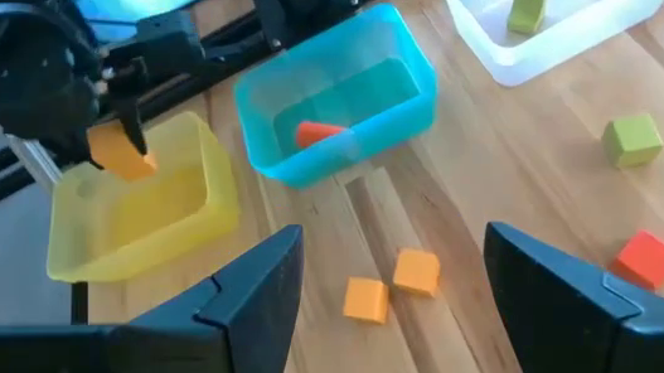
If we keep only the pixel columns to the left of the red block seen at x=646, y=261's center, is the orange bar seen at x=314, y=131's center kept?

yes

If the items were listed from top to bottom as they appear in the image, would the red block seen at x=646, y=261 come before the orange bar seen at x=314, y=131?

no

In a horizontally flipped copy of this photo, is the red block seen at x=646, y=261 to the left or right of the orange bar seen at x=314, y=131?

left

